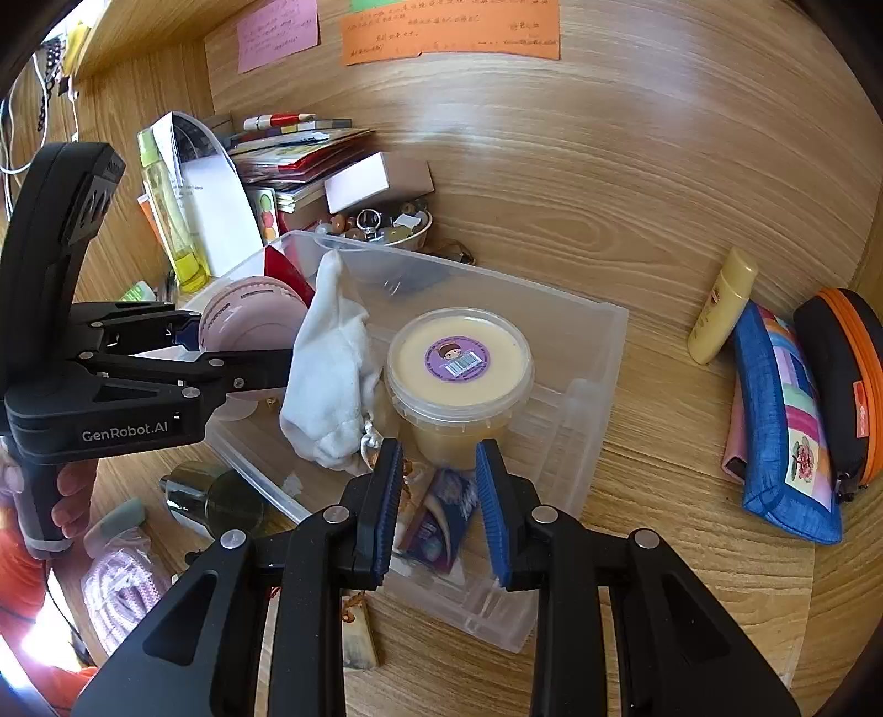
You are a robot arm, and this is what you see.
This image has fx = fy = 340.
The estimated width of the purple label near <455, 359> is 2.9 cm.
